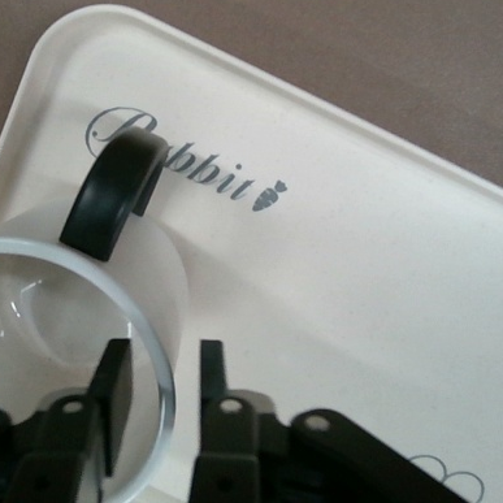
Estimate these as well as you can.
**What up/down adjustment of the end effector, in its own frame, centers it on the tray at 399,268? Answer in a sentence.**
The tray at 399,268 is 2.8 cm up.

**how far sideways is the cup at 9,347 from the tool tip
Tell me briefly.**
6.9 cm to the left or so.

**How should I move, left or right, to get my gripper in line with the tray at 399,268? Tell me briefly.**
Looks like right.

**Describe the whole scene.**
A white mug with a black handle sits on a cream-colored tray printed with grey lettering and a small carrot. The tray rests on a plain brown surface. The black fingers of a gripper reach in from the bottom of the view, with one over the mug's opening.

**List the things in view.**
Mug, tray, brown surface, gripper fingers

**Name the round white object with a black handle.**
It is a mug.

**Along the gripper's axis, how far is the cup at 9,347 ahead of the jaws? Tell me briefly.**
About 5.1 cm.

